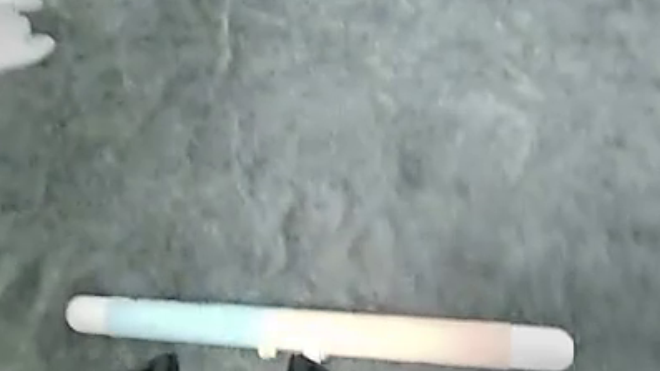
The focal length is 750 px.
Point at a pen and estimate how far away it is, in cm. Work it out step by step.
Pixel: (320, 333)
Edge pixels: (65, 318), (574, 352)
Size in the image = sqrt((574 - 65)^2 + (352 - 318)^2) = 510 px
Real size: about 14.8 cm
Distance from the camera = focal length * real size / size in the image = 750 * 14.8 / 510 = 21.8 cm
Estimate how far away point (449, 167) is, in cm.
21.8
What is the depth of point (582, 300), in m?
0.20
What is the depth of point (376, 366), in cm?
21.1
